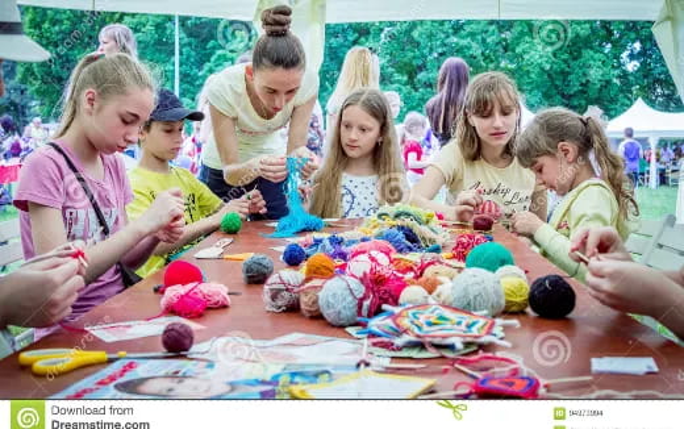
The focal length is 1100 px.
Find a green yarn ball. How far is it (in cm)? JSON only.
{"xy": [489, 257], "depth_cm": 196.6}
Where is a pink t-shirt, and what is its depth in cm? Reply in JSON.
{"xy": [75, 211], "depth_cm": 222.1}
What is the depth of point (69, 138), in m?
2.260
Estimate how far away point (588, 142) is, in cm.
280.7
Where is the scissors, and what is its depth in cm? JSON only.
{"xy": [78, 359], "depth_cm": 153.7}
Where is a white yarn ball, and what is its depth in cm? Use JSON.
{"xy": [478, 292], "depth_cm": 171.3}
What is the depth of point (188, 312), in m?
1.791
